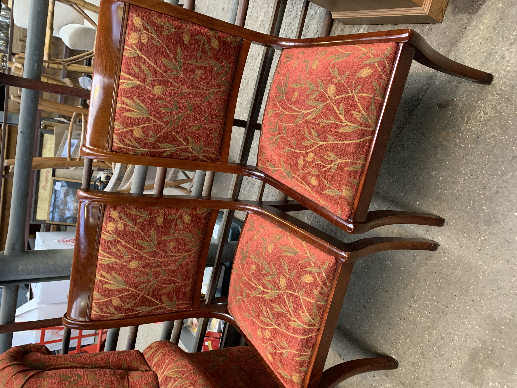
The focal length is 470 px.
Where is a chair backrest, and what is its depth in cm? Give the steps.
Location: (137, 258)
Edge pixels: (70, 282), (213, 227)
Apparent size = √((213 − 70)² + (282 − 227)²) = 153 px
Physical size ≈ 53.1 cm
Depth = focal length × physical size / apparent size = 470 × 53.1 / 153 = 163.1 cm
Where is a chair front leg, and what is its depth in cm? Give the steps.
Location: (395, 219)
Edge pixels: (352, 222), (444, 218)
Apparent size = √((444 − 352)² + (222 − 218)²) = 92 px
Physical size ≈ 28.8 cm
Depth = focal length × physical size / apparent size = 470 × 28.8 / 92 = 147.1 cm
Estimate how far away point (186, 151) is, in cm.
156.0
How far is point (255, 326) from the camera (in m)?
1.573
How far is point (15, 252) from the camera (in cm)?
198.0
